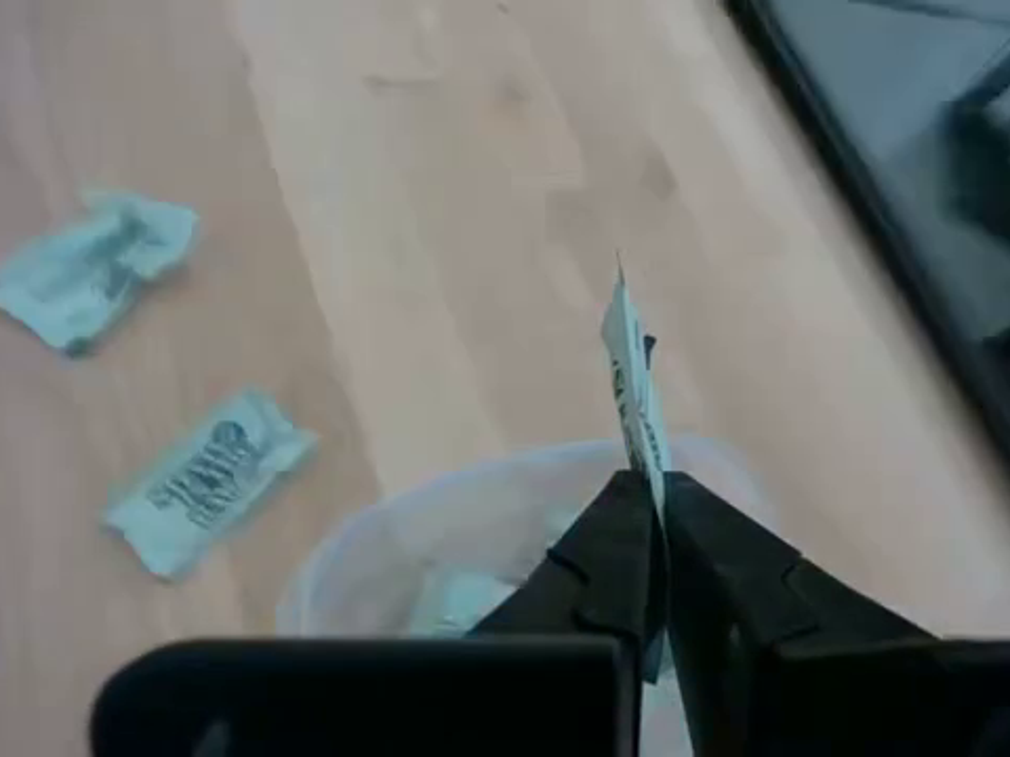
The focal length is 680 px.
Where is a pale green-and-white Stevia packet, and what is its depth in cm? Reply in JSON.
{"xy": [207, 482], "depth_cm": 19.2}
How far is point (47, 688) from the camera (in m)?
0.162
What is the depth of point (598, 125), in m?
0.329
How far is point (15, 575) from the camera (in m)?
0.170
